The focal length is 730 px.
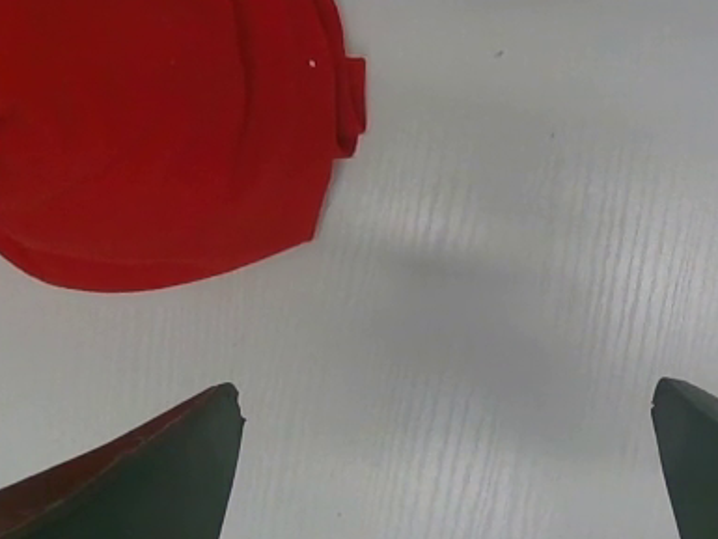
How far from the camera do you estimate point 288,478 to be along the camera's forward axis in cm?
29.4

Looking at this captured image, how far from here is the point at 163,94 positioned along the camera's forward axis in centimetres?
23.5

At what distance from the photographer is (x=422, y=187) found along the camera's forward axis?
0.277 metres

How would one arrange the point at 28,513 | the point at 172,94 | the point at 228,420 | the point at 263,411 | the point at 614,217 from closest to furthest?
the point at 28,513
the point at 228,420
the point at 172,94
the point at 614,217
the point at 263,411

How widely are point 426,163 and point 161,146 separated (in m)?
0.094

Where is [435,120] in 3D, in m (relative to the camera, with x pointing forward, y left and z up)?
(0.275, -0.029, 0.056)

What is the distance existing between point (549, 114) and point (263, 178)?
10.6 cm

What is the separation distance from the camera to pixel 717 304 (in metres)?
0.258

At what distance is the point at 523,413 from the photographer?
0.901 ft

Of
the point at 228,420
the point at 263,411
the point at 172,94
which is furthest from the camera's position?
the point at 263,411

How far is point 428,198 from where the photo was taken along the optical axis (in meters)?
0.277

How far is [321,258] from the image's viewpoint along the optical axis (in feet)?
0.939

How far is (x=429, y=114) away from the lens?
0.275m

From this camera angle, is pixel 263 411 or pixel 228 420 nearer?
pixel 228 420

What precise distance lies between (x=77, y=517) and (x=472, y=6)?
0.233 metres

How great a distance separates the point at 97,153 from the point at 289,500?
151 mm

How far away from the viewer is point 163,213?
0.257 meters

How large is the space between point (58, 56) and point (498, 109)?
145mm

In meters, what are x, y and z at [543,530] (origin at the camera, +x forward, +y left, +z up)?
(0.276, -0.073, -0.103)

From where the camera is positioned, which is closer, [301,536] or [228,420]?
[228,420]

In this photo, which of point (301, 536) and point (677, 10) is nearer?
point (677, 10)

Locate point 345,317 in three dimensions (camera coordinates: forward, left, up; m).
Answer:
(0.286, 0.004, -0.019)

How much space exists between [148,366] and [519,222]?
0.158m
